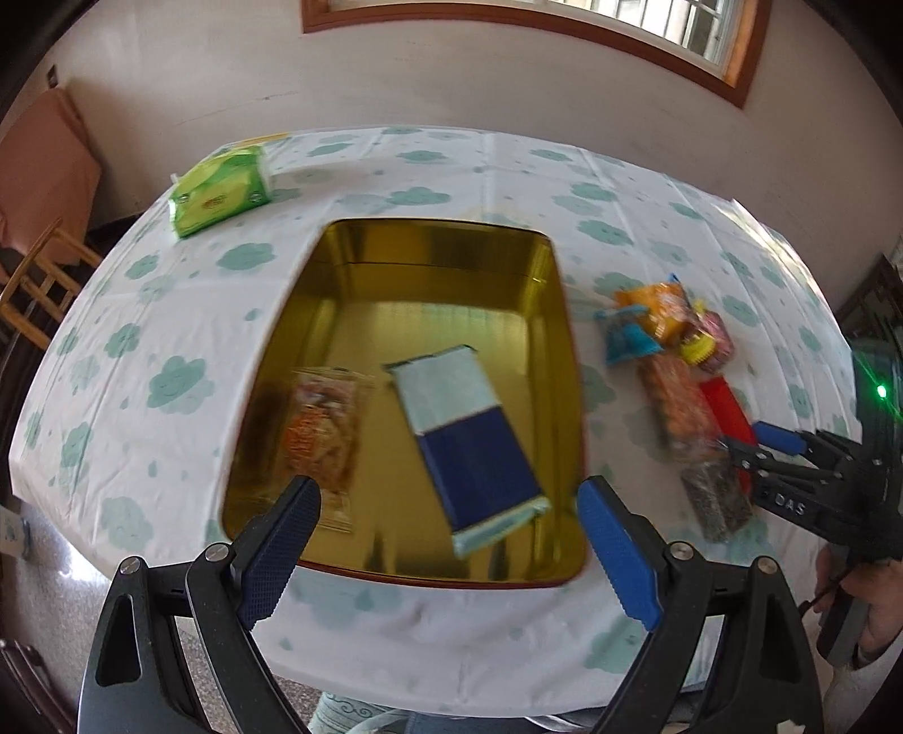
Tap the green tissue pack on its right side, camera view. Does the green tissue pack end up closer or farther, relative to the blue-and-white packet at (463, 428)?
farther
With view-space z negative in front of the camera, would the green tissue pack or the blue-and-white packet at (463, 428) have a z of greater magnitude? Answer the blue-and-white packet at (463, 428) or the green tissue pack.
the green tissue pack
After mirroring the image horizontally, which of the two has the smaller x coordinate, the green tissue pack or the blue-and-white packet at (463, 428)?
the blue-and-white packet
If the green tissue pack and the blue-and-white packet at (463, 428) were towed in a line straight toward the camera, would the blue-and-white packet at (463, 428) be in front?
yes
